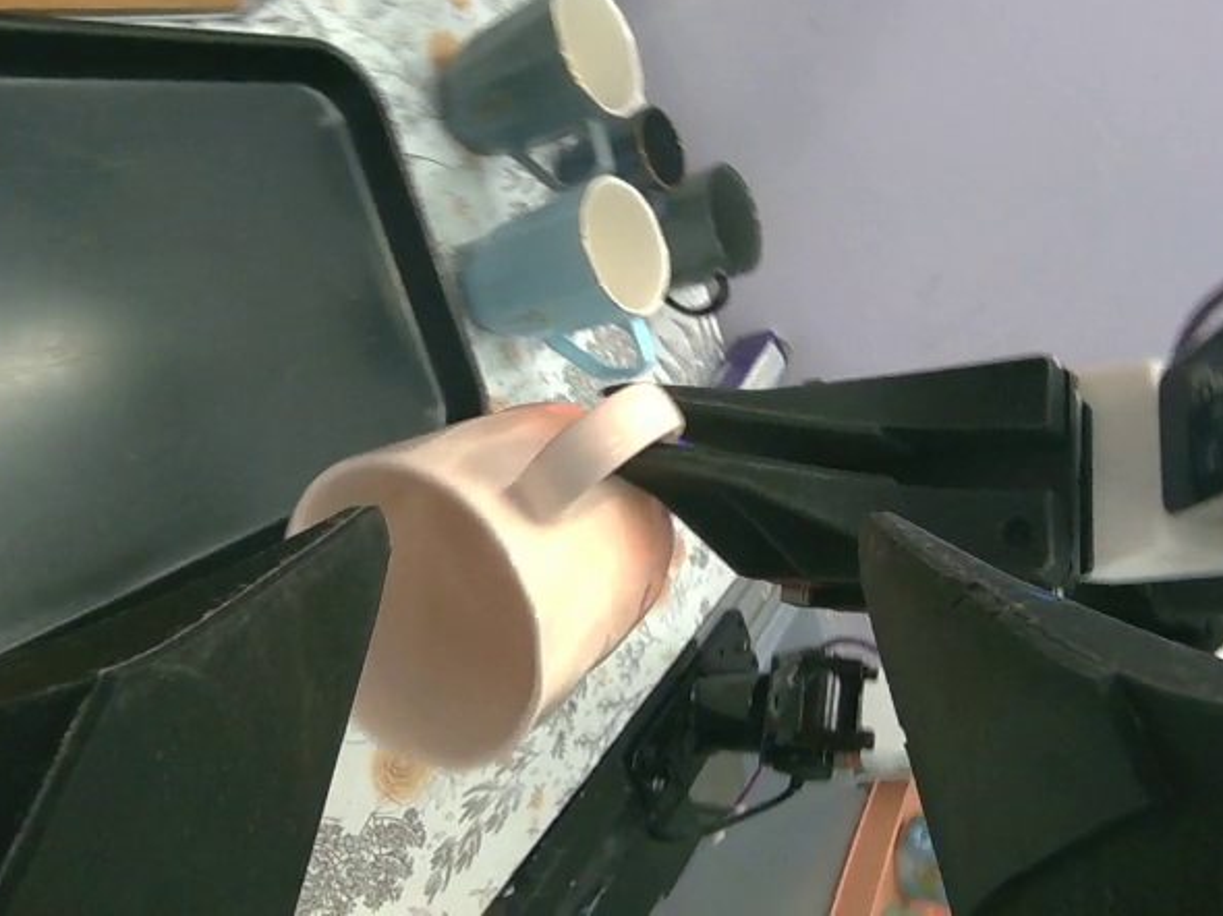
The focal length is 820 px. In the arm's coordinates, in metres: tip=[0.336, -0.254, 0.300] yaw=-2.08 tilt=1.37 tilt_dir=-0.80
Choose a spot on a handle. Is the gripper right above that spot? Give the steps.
Handle: pixel (633, 419)
Going straight down, the gripper lands at: (19, 612)
Error right in the picture ~ 0.036 m
Error up in the picture ~ 0.035 m
Picture right, in the arm's axes = (cos(yaw), sin(yaw)) = (cos(-2.08), sin(-2.08)) = (-0.487, -0.873)
Picture up, in the arm's axes = (-sin(yaw), cos(yaw)) = (0.873, -0.487)
Move = error right * picture right + error up * picture up = 0.036 * (-0.487, -0.873) + 0.035 * (0.873, -0.487) = (0.013, -0.048) m
Goal = tip + move = (0.336, -0.254) + (0.013, -0.048) = (0.349, -0.302) m
Distance to move = sqrt(0.013**2 + (-0.048)**2) = 0.050 m
Lined up (within 0.02 m)? 0.050 >= 0.02, so no
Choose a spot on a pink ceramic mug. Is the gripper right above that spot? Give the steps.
Pink ceramic mug: pixel (531, 558)
Going straight down, the gripper lands at: (19, 612)
Error right in the picture ~ 0.029 m
Error up in the picture ~ 0.002 m
Picture right, in the arm's axes = (cos(yaw), sin(yaw)) = (cos(-2.08), sin(-2.08)) = (-0.487, -0.873)
Picture up, in the arm's axes = (-sin(yaw), cos(yaw)) = (0.873, -0.487)
Move = error right * picture right + error up * picture up = 0.029 * (-0.487, -0.873) + 0.002 * (0.873, -0.487) = (-0.012, -0.026) m
Goal = tip + move = (0.336, -0.254) + (-0.012, -0.026) = (0.324, -0.280) m
Distance to move = sqrt((-0.012)**2 + (-0.026)**2) = 0.029 m
Lined up (within 0.02 m)? 0.029 >= 0.02, so no
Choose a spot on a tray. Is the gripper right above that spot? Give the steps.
Tray: pixel (218, 316)
Going straight down, the gripper lands at: (19, 612)
Error right in the picture ~ 0.049 m
Error up in the picture ~ 0.142 m
Picture right, in the arm's axes = (cos(yaw), sin(yaw)) = (cos(-2.08), sin(-2.08)) = (-0.487, -0.873)
Picture up, in the arm's axes = (-sin(yaw), cos(yaw)) = (0.873, -0.487)
Move = error right * picture right + error up * picture up = 0.049 * (-0.487, -0.873) + 0.142 * (0.873, -0.487) = (0.100, -0.112) m
Goal = tip + move = (0.336, -0.254) + (0.100, -0.112) = (0.436, -0.366) m
Distance to move = sqrt(0.100**2 + (-0.112)**2) = 0.150 m
Lined up (within 0.02 m)? 0.150 >= 0.02, so no
